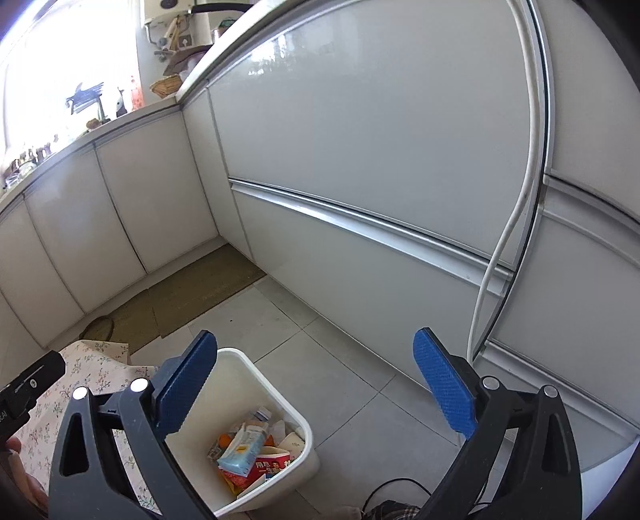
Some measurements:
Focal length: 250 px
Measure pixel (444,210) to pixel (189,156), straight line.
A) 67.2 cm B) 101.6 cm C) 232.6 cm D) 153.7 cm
B) 101.6 cm
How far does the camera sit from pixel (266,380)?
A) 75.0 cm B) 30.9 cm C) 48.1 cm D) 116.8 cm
B) 30.9 cm
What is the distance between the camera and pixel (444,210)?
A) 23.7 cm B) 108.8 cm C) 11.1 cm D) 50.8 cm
A) 23.7 cm
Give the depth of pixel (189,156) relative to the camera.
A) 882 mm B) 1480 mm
A) 882 mm
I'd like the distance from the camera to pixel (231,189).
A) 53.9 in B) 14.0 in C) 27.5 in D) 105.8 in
C) 27.5 in
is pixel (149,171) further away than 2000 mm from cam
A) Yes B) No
B) No
